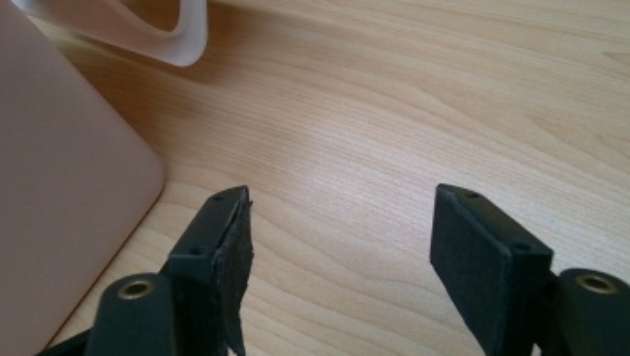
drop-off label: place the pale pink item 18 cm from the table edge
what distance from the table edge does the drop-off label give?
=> the label says 18 cm from the table edge.
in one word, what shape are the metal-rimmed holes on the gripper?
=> round
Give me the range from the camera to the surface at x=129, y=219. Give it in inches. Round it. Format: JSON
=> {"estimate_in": 8}
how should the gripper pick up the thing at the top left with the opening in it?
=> grip it gently by the rim
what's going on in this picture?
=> an open black two-fingered gripper is over a light wood-grain surface, with a pale pinkish object on the left and another pale piece at the top left.
